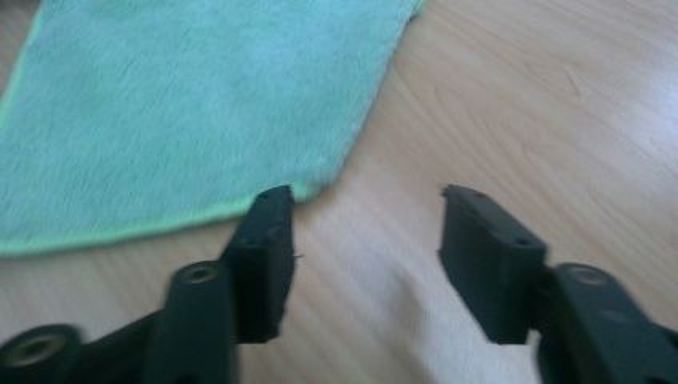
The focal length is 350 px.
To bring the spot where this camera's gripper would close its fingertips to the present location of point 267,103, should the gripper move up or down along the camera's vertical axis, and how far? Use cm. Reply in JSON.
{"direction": "up", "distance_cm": 5.3}

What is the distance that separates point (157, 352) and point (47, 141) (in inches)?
7.12

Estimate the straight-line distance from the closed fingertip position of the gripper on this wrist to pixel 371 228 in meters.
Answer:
0.04

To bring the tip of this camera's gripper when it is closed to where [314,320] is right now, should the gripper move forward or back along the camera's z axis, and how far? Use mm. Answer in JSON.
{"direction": "forward", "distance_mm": 21}

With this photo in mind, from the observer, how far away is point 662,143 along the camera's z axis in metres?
0.17

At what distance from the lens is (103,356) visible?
5.7cm

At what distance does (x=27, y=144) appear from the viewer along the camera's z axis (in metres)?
0.17

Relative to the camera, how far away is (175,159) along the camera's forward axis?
0.552 ft

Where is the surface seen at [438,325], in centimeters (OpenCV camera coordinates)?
(3.8, 5.1, 13.2)

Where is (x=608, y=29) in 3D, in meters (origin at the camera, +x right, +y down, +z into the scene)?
(0.161, -0.097, 0.206)

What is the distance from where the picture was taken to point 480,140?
0.17 meters

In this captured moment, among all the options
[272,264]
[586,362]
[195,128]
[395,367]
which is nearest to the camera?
[586,362]

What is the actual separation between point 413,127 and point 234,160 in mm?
90

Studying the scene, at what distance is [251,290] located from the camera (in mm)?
74

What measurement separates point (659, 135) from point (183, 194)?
231 millimetres

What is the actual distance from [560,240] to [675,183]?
6.6cm

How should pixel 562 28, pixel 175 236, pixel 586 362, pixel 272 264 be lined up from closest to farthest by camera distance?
pixel 586 362, pixel 272 264, pixel 175 236, pixel 562 28

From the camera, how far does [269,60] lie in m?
0.20

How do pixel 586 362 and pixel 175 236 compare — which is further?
pixel 175 236

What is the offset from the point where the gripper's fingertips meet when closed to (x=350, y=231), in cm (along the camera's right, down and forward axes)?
(-0.3, 1.0, 3.7)

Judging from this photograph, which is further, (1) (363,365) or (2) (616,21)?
(2) (616,21)

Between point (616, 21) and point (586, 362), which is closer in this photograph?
point (586, 362)

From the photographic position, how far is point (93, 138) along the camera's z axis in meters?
0.17

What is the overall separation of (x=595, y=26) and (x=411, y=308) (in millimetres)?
204

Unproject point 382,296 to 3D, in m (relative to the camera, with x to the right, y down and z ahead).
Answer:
(0.018, 0.041, 0.137)

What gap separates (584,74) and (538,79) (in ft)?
0.09

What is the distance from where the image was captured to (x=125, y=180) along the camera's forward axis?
0.536ft
